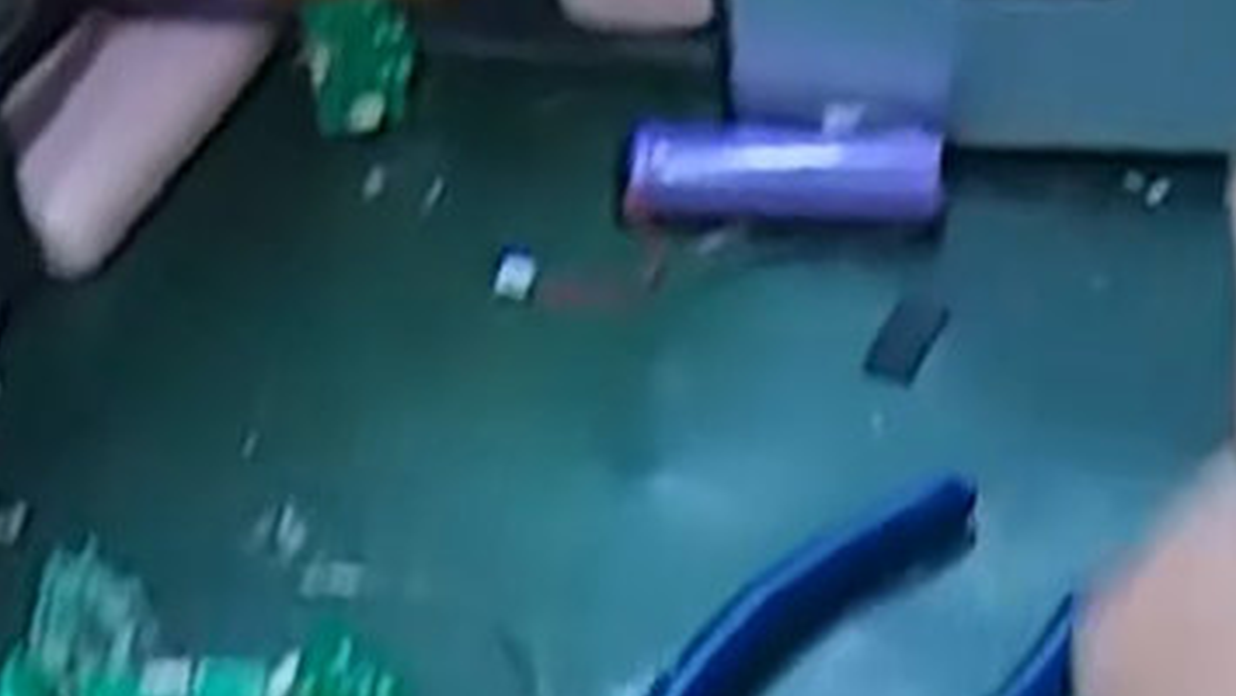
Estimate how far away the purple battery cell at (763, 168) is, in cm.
47.4
